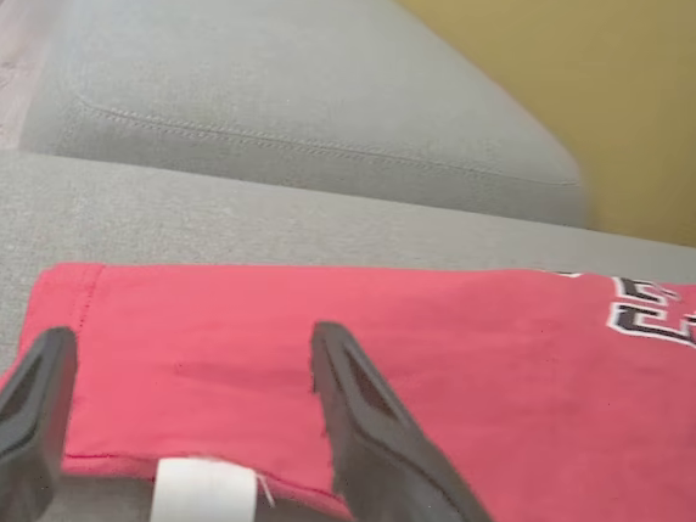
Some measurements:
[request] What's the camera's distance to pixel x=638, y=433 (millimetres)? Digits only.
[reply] 238
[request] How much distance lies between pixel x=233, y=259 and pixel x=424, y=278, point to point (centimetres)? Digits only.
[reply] 8.3
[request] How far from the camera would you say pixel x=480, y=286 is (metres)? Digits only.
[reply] 0.262
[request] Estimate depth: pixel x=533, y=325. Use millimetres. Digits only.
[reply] 259
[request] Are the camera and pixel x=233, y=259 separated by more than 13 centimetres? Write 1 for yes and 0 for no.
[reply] 1
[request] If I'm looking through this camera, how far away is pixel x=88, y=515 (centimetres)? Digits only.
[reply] 14.9
